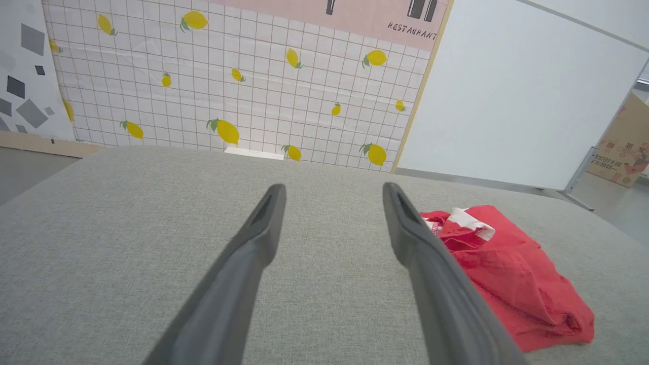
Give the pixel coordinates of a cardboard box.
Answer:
[623, 147]

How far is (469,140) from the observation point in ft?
3.838

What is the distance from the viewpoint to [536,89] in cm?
107.0

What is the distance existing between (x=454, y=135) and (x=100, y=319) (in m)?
1.287

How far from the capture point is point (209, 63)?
2.638 feet

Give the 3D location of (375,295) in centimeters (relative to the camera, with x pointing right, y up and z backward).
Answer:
(5.0, -11.8, -23.4)

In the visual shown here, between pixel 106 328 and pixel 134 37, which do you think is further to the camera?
pixel 134 37

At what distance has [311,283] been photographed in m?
0.233

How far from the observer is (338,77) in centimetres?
85.5

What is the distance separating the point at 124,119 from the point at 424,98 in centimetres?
117.4

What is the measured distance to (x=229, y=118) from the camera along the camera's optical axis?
0.897 meters

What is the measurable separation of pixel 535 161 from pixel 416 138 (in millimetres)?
700

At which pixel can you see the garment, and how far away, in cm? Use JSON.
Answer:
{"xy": [512, 274], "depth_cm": 22.0}

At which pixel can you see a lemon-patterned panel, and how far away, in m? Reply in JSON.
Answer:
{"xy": [227, 91], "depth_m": 0.851}

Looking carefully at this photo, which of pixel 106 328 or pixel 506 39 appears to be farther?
pixel 506 39

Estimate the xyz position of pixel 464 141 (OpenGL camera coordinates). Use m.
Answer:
(0.678, 0.150, -1.171)

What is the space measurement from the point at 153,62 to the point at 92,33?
0.192 meters

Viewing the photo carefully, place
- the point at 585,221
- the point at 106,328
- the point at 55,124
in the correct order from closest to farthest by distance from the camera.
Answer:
1. the point at 106,328
2. the point at 585,221
3. the point at 55,124

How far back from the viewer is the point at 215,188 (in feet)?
1.103

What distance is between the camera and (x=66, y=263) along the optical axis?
0.207 metres
